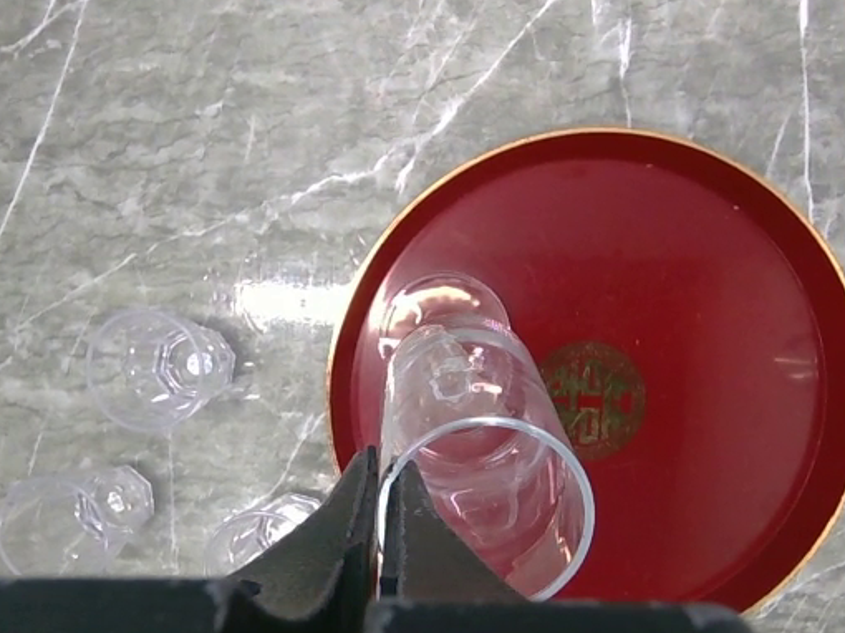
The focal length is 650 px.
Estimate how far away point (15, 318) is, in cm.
40.9
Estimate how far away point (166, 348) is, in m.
0.403
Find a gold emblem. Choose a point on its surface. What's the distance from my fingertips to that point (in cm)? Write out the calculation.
Where the fingertips would meet: at (391, 471), depth ≈ 14.9 cm
Gold emblem: at (593, 381), depth ≈ 38.4 cm
Ahead = object depth − fingertip depth = 38.4 − 14.9 = 23.5 cm
Right of the fingertips ≈ 11.1 cm
Down from the fingertips ≈ -2.5 cm
Distance = √(ahead² + right² + down²) = √(23.5² + 11.1² + (-2.5)²) = 26.1 cm
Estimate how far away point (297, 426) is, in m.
0.403
